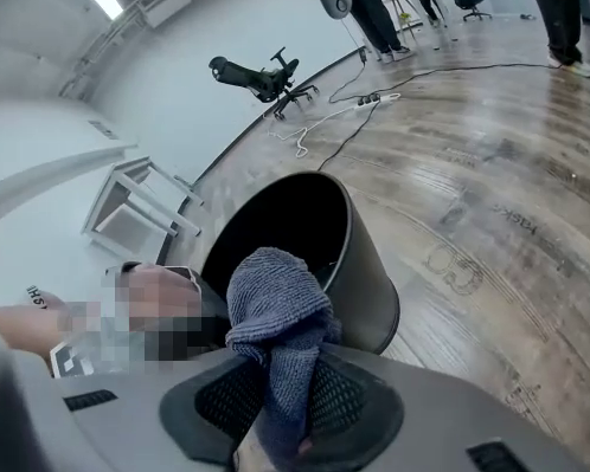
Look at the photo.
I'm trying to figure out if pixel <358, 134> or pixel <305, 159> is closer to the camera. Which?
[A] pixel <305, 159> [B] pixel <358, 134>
B
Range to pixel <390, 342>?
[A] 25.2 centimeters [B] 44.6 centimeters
A
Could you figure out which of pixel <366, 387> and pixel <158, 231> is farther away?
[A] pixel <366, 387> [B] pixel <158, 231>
B
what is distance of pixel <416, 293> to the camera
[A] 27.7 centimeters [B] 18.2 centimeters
A
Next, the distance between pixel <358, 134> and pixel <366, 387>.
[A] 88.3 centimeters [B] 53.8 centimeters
A
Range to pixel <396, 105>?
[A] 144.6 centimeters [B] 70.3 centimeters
B
